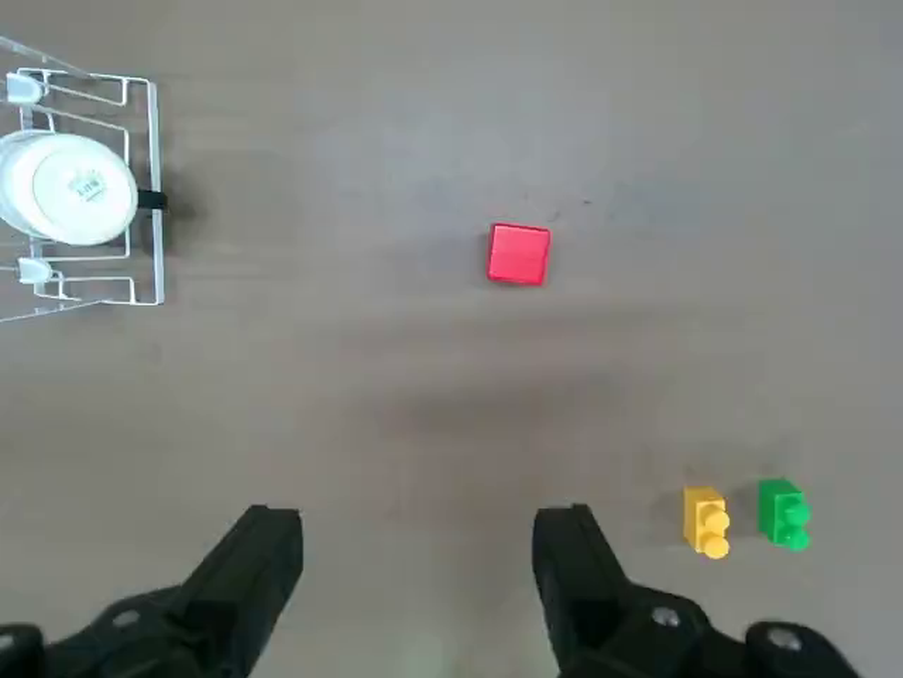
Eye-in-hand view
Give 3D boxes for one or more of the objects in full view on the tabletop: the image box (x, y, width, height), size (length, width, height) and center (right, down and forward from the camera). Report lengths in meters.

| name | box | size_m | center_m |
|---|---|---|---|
| yellow toy brick | [684, 487, 45, 72] | [0.061, 0.036, 0.049] | [0.283, 0.203, 0.605] |

